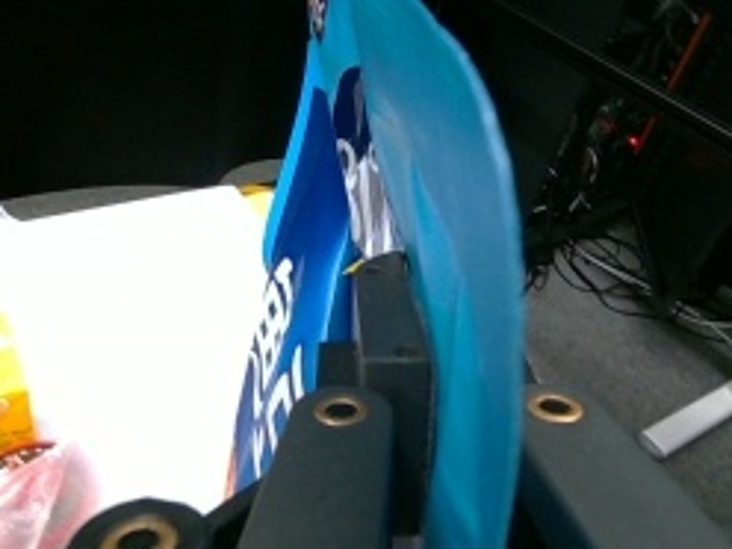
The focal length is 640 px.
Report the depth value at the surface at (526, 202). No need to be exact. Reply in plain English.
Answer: 6 feet or so.
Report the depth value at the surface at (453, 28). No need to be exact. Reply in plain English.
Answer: 5 feet or so.
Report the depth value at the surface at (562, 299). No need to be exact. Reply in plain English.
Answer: 6 feet or so.
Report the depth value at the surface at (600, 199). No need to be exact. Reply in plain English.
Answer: 7 feet or so.
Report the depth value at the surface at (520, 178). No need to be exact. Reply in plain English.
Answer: 6 feet or so.
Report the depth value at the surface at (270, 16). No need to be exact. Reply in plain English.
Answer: 5 feet or so.
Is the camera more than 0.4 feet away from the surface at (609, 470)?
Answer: No.
